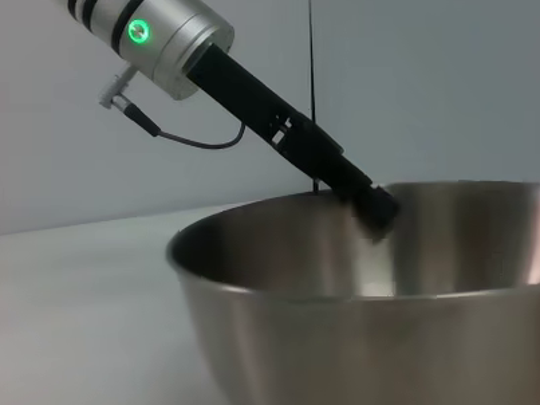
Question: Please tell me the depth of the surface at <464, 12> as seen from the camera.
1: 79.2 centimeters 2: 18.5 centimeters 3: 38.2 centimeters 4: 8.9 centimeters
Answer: 1

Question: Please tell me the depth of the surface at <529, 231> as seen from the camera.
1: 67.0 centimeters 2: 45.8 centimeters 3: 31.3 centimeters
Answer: 2

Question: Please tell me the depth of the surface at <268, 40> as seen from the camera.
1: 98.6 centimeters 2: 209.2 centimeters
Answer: 1

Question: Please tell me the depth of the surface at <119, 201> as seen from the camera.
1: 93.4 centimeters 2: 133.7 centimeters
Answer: 1

